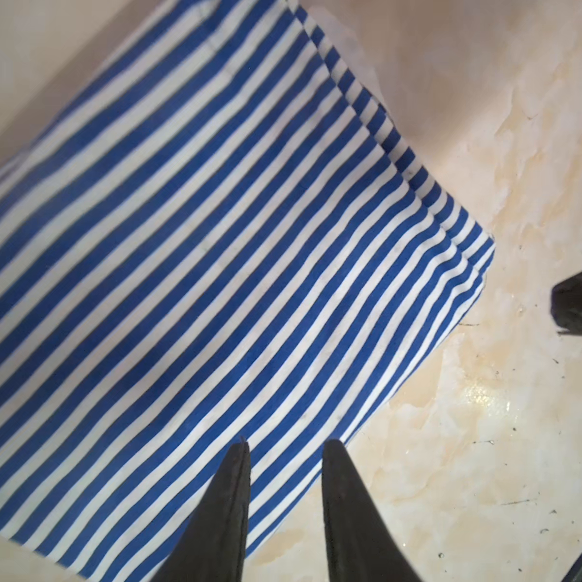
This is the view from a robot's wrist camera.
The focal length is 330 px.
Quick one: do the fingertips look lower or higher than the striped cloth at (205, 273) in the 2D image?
Lower
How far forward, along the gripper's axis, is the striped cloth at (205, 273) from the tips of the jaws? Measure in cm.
6.7 cm
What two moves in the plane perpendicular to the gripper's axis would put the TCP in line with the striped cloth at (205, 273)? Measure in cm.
Left by 3.2 cm, up by 2.6 cm
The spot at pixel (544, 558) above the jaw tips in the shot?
No
